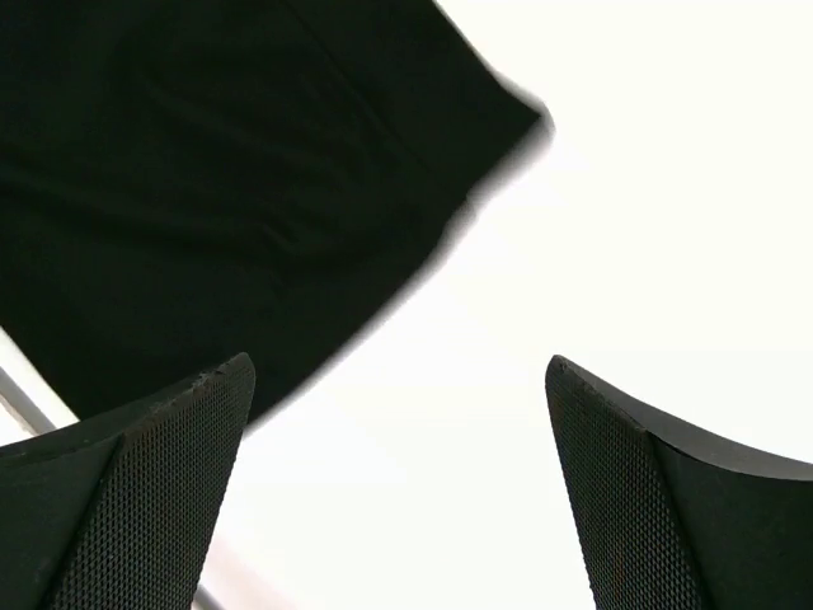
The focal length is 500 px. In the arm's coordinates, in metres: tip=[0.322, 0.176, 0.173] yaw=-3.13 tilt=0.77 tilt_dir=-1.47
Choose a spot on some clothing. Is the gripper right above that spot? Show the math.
Clothing: at (233, 172)
Going straight down, the gripper lands at: (434, 306)
Offset right in the image: about -0.121 m
Offset up in the image: about 0.080 m
Image right, in the arm's axes = (cos(yaw), sin(yaw)) = (cos(-3.13), sin(-3.13)) = (-1.000, -0.012)
Image up, in the arm's axes = (-sin(yaw), cos(yaw)) = (0.012, -1.000)
Move = offset right * image right + offset up * image up = -0.121 * (-1.000, -0.012) + 0.080 * (0.012, -1.000) = (0.122, -0.079) m
Goal = tip + move = (0.322, 0.176) + (0.122, -0.079) = (0.444, 0.097) m
Length of the move = sqrt(0.122^2 + (-0.079)^2) = 0.145 m
Lined up (within 0.02 m)? 0.145 >= 0.02, so no
